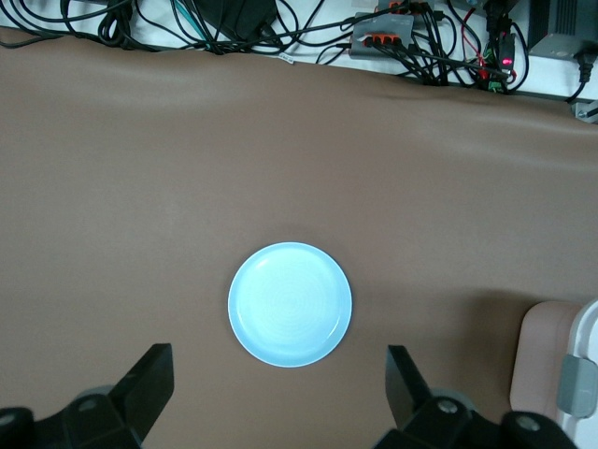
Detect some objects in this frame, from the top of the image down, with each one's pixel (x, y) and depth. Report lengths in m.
gray power supply: [558, 29]; 0.567 m
light blue plate: [290, 303]; 0.557 m

